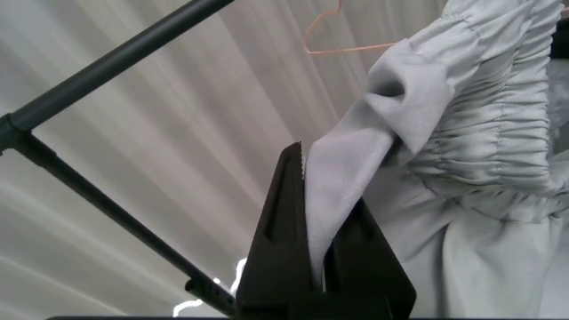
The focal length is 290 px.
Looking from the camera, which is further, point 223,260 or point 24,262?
point 223,260

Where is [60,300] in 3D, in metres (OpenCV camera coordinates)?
(-0.849, 0.533, 1.096)

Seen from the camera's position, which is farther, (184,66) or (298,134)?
(298,134)

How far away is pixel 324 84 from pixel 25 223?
1.140m

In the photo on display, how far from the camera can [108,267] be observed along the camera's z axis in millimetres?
1135

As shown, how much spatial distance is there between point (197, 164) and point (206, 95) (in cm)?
26.3

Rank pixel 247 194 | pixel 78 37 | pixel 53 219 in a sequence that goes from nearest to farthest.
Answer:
pixel 78 37, pixel 53 219, pixel 247 194

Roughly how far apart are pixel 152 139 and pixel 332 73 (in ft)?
2.313

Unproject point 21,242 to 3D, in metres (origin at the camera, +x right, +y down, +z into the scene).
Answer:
(-0.868, 0.271, 0.954)

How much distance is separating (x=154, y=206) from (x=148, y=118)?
34.2cm

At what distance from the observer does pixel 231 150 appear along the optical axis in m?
1.120

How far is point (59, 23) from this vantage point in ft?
2.447

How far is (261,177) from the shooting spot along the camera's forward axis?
1.223 m

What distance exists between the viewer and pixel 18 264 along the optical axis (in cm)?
97.5

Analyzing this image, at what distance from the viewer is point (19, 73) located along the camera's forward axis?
2.501 ft

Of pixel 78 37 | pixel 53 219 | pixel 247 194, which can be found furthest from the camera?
pixel 247 194

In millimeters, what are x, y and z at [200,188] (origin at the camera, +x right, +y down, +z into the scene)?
(-324, 111, 1144)

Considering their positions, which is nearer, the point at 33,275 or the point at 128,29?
the point at 128,29

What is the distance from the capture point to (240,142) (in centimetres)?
111.9

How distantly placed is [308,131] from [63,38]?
2.771 feet

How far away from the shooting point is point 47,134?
84.3cm

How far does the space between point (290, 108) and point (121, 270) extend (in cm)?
94.8

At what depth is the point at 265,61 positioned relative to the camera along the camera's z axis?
1.009 metres
